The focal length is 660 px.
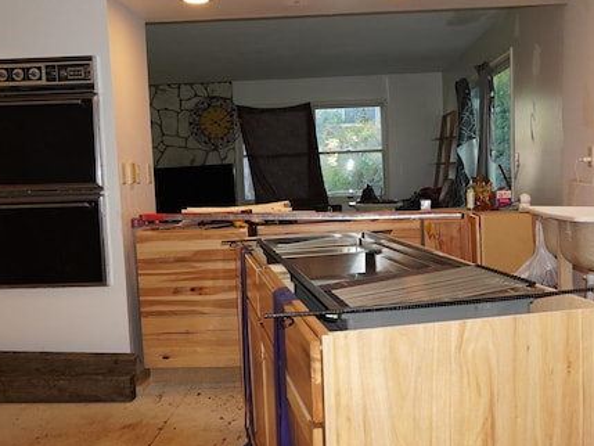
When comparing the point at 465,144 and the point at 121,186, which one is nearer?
the point at 121,186

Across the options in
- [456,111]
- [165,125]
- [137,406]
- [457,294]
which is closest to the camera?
[457,294]

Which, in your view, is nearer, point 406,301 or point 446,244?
point 406,301

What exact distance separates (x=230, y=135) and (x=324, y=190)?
4.41 feet

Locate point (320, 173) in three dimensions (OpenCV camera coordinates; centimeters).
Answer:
(29, -59, 801)

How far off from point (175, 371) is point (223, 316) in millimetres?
434

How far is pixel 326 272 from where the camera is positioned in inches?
90.7

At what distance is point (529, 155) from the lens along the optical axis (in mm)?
4583

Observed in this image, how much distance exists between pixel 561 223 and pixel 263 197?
18.3 ft

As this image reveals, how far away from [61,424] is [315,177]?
527 cm

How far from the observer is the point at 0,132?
11.0 feet

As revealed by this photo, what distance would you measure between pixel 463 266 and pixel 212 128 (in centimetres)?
678

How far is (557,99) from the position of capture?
3888mm

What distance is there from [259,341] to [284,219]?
1507 millimetres

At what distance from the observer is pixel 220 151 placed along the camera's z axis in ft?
27.0

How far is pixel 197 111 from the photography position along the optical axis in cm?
824

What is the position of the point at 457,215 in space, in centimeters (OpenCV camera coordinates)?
(83, -4, 338)

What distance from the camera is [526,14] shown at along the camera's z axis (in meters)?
4.46

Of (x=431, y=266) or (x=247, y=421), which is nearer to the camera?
(x=431, y=266)

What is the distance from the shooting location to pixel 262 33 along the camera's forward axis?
546 cm

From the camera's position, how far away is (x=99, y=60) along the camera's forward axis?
10.9ft

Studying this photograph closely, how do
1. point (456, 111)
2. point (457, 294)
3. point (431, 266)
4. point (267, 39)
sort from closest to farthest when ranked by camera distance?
point (457, 294), point (431, 266), point (267, 39), point (456, 111)

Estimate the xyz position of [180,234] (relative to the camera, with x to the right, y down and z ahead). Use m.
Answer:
(-0.59, 0.06, 3.43)
